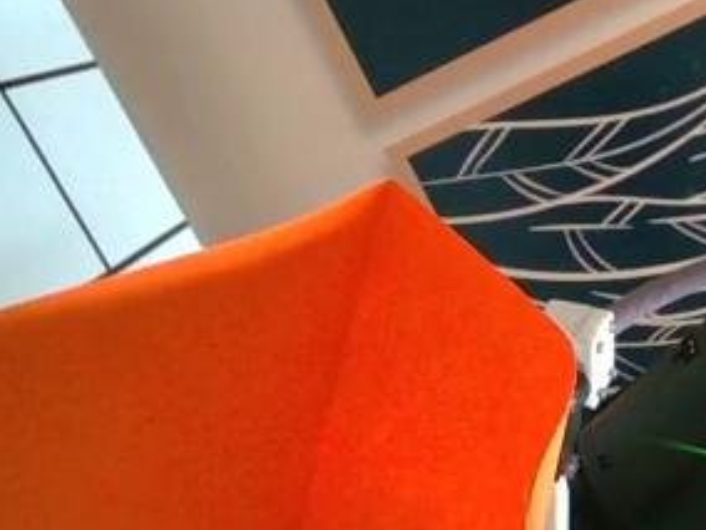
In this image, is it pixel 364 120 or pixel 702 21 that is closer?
pixel 702 21

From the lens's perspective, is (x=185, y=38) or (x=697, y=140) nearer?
(x=697, y=140)

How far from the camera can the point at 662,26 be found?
57.9cm

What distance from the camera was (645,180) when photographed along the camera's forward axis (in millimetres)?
607

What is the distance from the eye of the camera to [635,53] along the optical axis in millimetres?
587

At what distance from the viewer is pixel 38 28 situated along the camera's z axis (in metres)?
0.536

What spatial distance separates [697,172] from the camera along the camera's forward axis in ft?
1.963

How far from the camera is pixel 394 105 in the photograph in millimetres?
631

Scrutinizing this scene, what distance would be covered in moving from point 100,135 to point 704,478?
38.6 cm

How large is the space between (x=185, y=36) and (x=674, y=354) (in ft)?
1.451

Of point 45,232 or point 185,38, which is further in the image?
point 185,38

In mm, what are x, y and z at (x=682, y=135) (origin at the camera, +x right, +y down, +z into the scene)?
(206, -81, 594)

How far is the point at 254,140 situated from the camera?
2.137 ft

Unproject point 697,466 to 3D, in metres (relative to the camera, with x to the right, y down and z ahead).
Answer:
(0.095, 0.056, 0.263)

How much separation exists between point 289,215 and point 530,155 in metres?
0.163

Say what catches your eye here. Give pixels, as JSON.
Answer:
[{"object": "paper", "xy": [95, 503]}]

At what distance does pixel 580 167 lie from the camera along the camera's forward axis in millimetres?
615

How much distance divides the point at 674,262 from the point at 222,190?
0.971 ft
